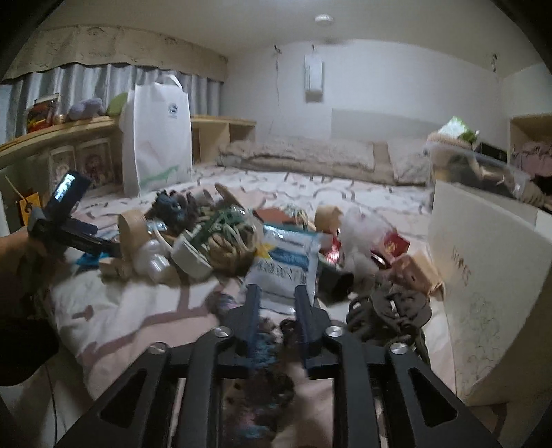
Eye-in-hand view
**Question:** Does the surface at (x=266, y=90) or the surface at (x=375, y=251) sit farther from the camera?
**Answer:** surface at (x=266, y=90)

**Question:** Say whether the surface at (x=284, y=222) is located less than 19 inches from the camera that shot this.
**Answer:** Yes

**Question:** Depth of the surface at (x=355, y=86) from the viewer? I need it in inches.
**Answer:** 41.7

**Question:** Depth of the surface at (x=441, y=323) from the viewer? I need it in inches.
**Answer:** 5.6

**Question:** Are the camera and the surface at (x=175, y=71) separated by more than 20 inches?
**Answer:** Yes

